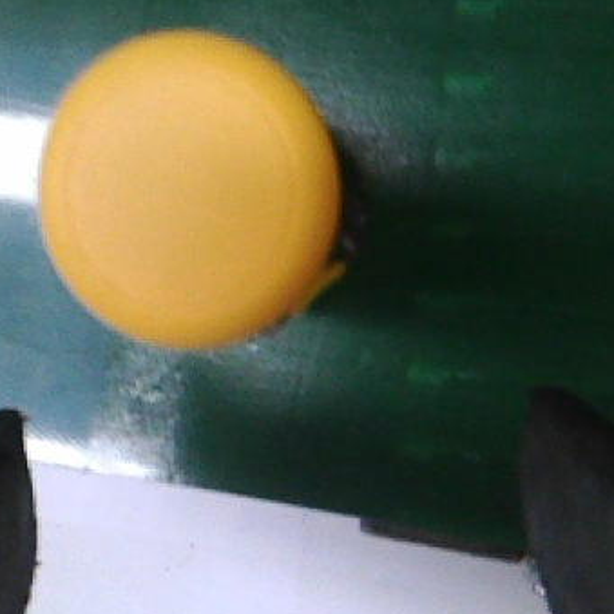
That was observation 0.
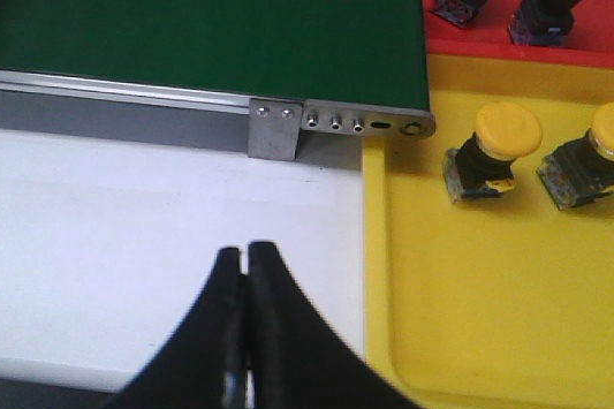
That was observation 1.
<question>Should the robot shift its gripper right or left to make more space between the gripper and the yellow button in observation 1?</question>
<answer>left</answer>
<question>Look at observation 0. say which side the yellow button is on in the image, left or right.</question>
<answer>left</answer>
